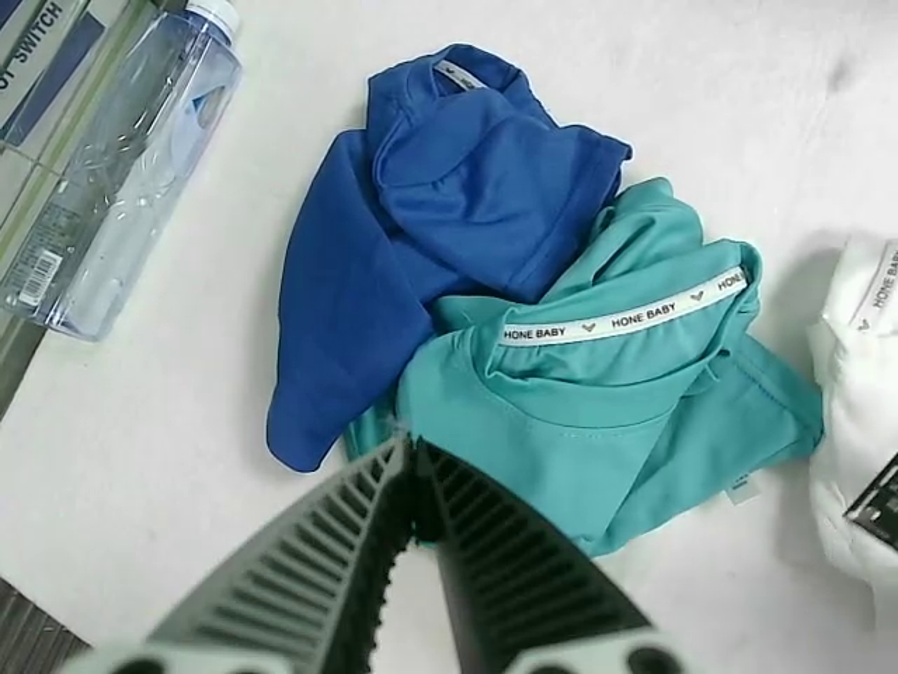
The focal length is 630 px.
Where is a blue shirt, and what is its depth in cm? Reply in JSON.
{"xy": [423, 239], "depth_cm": 31.7}
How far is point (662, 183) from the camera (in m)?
0.31
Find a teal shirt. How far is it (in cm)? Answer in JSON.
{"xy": [618, 407], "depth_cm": 27.6}
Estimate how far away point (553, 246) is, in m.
0.32
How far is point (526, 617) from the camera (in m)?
0.09
